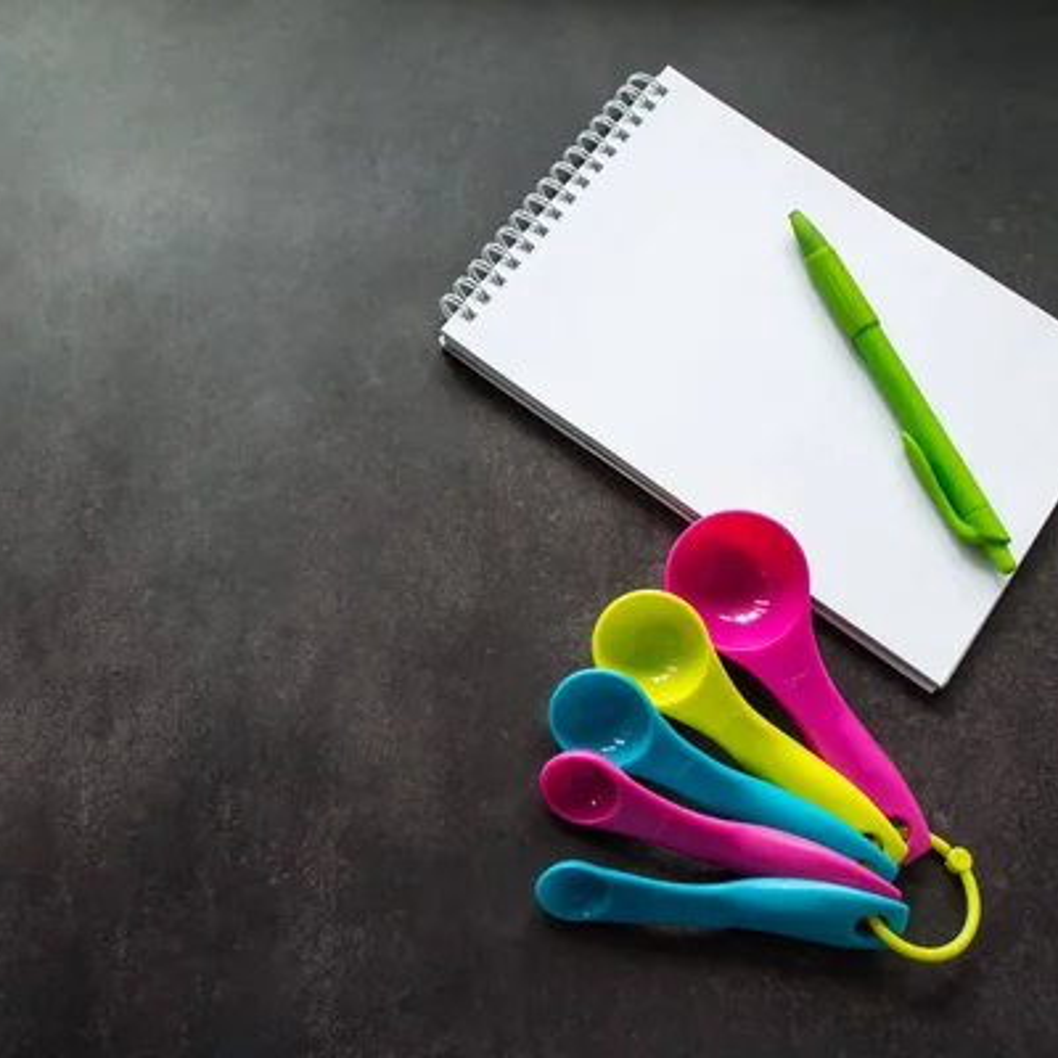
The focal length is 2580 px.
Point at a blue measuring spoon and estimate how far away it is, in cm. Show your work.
Pixel: (718, 905)
Endpoints: (535, 890), (905, 919)
Apparent span = sqrt((905 - 535)^2 + (919 - 890)^2) = 371 px
True span: about 11.7 cm
Depth = focal length * true span / apparent span = 2580 * 11.7 / 371 = 81.4 cm
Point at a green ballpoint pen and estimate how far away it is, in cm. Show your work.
Pixel: (905, 403)
Endpoints: (794, 210), (1006, 572)
Apparent span = sqrt((1006 - 794)^2 + (572 - 210)^2) = 420 px
True span: about 14.1 cm
Depth = focal length * true span / apparent span = 2580 * 14.1 / 420 = 86.6 cm
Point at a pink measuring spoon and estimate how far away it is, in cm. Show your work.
Pixel: (689, 829)
Endpoints: (540, 776), (897, 895)
Apparent span = sqrt((897 - 540)^2 + (895 - 776)^2) = 376 px
True span: about 11.9 cm
Depth = focal length * true span / apparent span = 2580 * 11.9 / 376 = 81.7 cm
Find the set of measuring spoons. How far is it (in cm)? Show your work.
Pixel: (757, 818)
Endpoints: (641, 591), (837, 945)
Apparent span = sqrt((837 - 641)^2 + (945 - 591)^2) = 405 px
True span: about 13.0 cm
Depth = focal length * true span / apparent span = 2580 * 13.0 / 405 = 82.8 cm
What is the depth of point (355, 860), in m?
0.84
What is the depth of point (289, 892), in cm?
83.5
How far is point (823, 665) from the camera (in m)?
0.85
